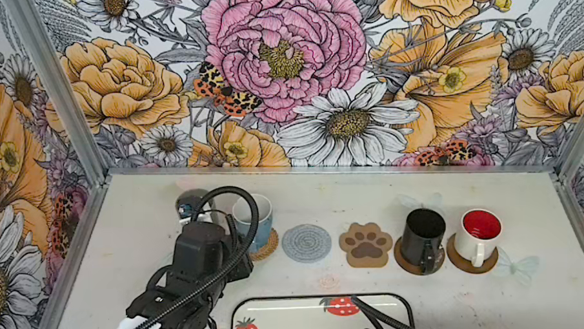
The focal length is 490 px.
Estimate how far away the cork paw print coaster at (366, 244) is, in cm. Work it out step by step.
Actual size ≈ 12.0 cm
Edges: (339, 244), (392, 244)
Size in pixels = 392 - 339 = 53 px
Distance from the camera = focal length · actual size / size in pixels = 490 · 12.0 / 53 = 110.9 cm
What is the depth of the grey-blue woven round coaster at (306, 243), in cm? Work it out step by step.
Actual size ≈ 11.4 cm
Edges: (280, 243), (331, 243)
Size in pixels = 331 - 280 = 51 px
Distance from the camera = focal length · actual size / size in pixels = 490 · 11.4 / 51 = 109.5 cm
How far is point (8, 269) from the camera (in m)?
0.91
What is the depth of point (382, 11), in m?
0.98
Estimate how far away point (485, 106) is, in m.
1.15
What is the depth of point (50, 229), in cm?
106.0
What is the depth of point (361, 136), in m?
1.22
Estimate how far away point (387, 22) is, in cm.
99.8
